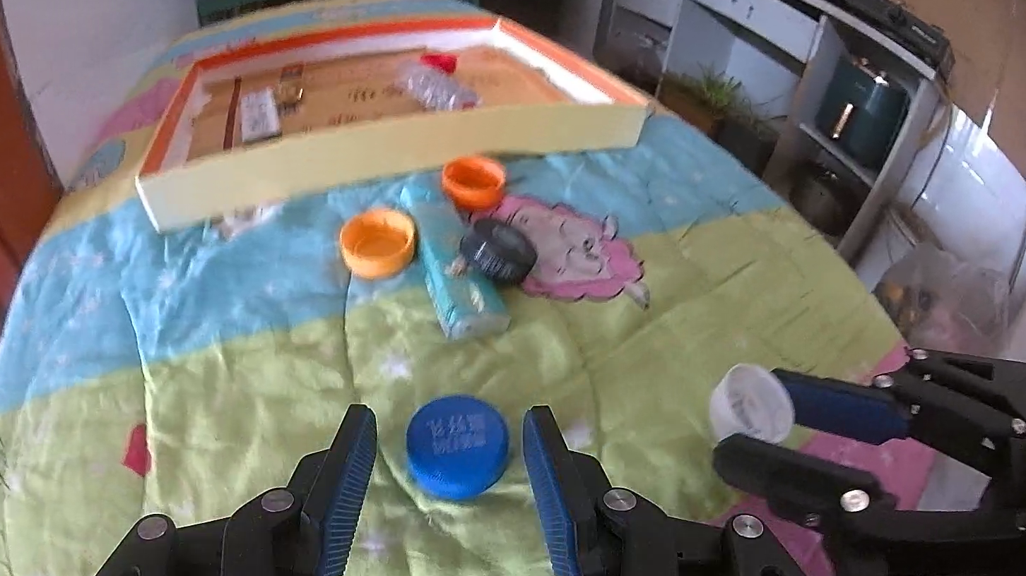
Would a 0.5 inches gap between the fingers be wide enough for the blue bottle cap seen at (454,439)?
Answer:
No.
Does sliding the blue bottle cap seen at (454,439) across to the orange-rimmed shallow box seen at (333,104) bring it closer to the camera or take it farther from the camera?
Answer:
Farther.
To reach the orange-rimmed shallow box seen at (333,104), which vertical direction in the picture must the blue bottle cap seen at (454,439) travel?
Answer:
Up.
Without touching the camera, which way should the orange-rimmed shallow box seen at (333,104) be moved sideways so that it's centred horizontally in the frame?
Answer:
Right.
